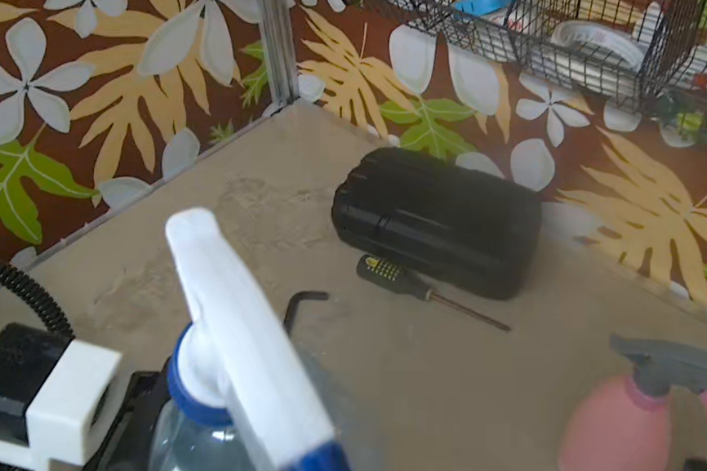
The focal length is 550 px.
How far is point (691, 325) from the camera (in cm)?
63.4
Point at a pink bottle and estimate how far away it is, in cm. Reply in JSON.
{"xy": [616, 431], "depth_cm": 43.6}
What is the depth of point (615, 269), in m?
0.707
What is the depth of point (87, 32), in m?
0.691
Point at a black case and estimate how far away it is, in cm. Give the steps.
Location: (442, 216)
Edge pixels: (343, 183), (533, 252)
Size in the image = √((533 - 343)² + (252 - 183)²) = 202 px
True size ≈ 24.5 cm
Depth = focal length · true size / size in the image = 550 · 24.5 / 202 = 66.7 cm
